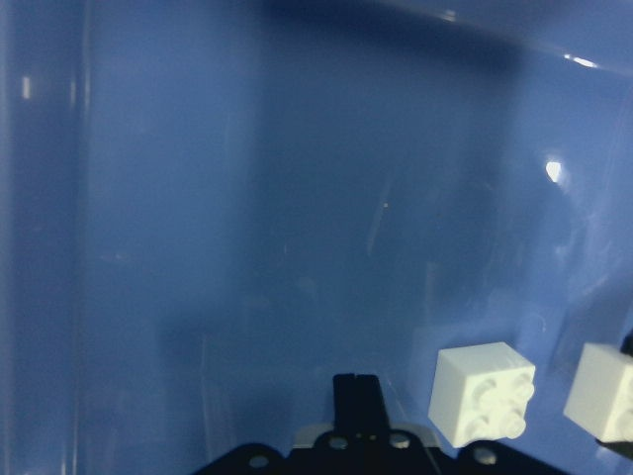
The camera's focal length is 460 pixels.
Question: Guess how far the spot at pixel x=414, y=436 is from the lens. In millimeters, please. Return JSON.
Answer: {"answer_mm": 115}

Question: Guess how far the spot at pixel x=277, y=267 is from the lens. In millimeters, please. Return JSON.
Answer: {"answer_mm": 152}

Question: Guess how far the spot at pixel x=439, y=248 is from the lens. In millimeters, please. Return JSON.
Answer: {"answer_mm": 171}

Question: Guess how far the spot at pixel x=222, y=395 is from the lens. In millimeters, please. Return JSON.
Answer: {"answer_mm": 159}

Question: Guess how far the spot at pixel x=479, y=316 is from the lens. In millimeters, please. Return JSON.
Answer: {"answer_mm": 187}

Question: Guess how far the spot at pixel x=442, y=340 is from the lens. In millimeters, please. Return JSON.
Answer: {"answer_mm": 185}

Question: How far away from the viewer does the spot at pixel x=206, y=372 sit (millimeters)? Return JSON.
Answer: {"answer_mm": 155}

